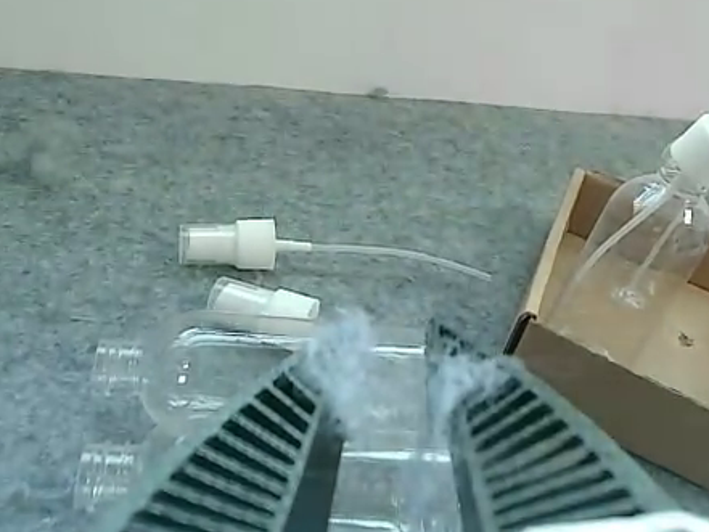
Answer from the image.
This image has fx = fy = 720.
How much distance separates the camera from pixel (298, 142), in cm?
43.1 centimetres
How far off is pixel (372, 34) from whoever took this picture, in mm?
477 millimetres
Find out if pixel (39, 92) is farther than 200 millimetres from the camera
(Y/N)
Y
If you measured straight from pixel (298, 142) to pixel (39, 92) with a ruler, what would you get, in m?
0.144 metres
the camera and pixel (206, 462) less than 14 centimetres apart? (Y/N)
Y
